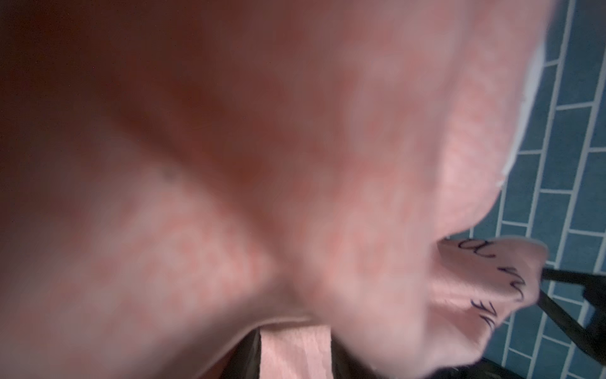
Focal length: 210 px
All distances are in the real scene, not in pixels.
The point at (x=538, y=237) from the point at (x=508, y=353), distance?
Around 27.4 cm
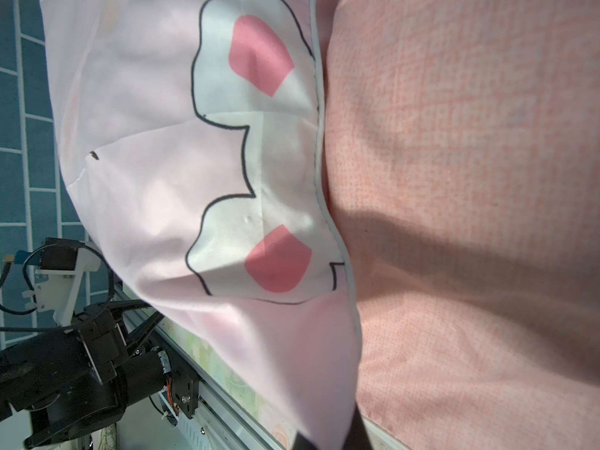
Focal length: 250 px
The point at (x=114, y=170) from the point at (x=595, y=400), distance?
Around 24.9 cm
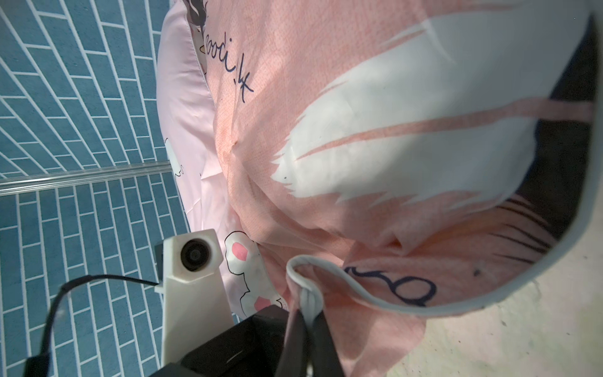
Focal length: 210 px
The point at (x=342, y=341) from the point at (x=348, y=133), distance?
Around 8.9 cm
